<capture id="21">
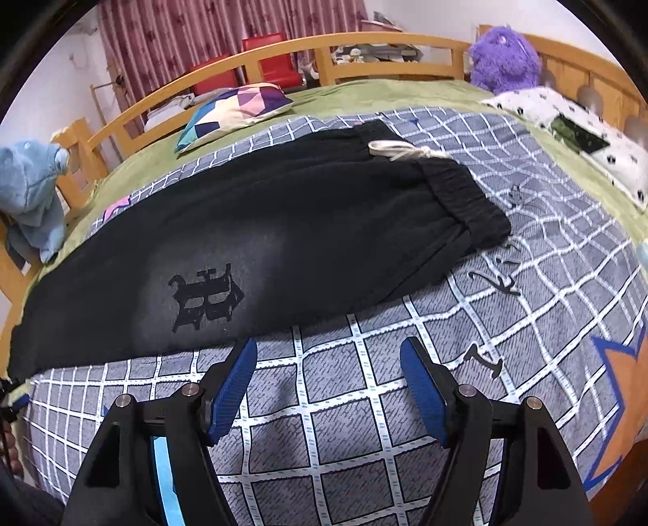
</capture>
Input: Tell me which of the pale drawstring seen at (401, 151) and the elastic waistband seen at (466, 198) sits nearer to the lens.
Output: elastic waistband
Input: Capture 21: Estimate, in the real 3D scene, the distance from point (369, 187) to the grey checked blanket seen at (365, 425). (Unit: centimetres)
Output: 19.1
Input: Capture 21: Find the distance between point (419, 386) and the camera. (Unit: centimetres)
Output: 8.7
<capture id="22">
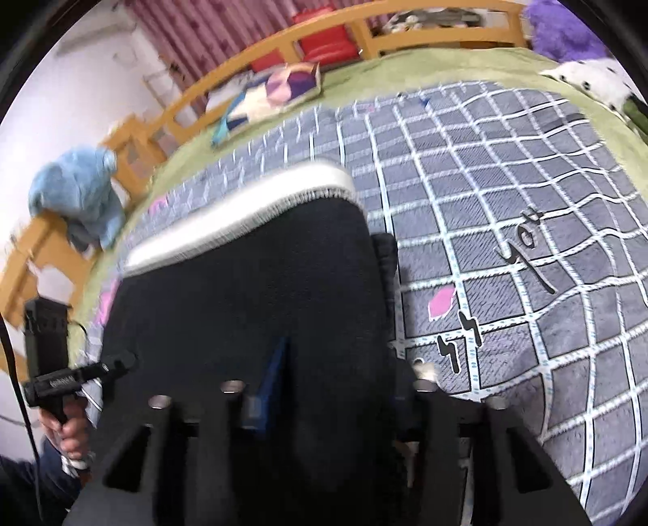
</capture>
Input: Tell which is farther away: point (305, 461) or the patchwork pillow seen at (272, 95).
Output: patchwork pillow seen at (272, 95)
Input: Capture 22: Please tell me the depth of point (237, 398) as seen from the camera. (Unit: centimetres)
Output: 7.4
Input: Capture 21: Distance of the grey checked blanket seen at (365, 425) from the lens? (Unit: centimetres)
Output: 12.2
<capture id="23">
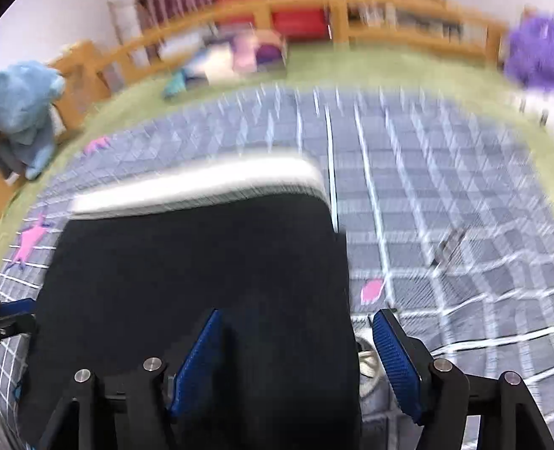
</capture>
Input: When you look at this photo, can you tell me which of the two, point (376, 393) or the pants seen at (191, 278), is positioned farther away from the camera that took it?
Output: pants seen at (191, 278)
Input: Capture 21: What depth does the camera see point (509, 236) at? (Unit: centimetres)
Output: 18.2
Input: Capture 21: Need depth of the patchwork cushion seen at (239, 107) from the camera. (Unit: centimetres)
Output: 55.1
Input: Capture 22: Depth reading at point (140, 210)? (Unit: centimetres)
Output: 70.5
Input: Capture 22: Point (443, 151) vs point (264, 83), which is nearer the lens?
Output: point (443, 151)
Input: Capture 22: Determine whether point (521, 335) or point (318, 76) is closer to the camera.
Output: point (521, 335)
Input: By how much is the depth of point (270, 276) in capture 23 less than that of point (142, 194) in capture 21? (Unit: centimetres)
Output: 26.1
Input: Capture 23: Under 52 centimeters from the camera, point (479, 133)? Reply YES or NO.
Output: YES
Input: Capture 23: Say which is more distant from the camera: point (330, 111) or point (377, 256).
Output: point (330, 111)
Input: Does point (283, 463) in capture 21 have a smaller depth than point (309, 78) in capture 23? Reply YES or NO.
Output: YES
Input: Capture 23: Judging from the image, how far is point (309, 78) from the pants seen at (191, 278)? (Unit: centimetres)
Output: 57.1
